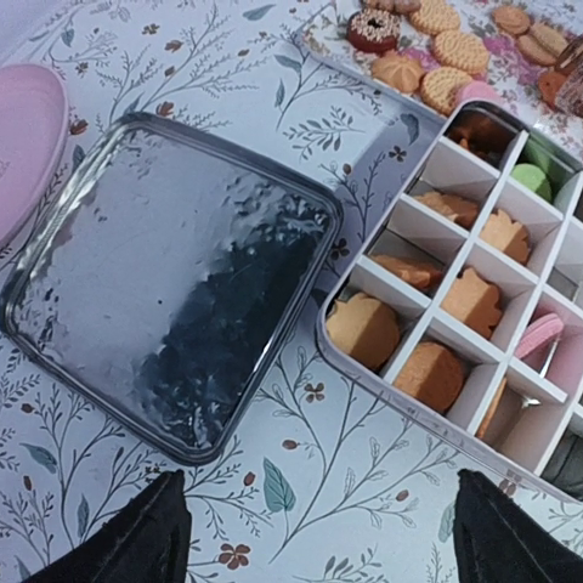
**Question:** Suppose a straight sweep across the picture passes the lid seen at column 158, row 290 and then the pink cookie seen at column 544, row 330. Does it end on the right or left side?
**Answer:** right

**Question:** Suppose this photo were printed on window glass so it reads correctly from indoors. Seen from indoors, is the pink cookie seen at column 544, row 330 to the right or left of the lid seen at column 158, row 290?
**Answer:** right

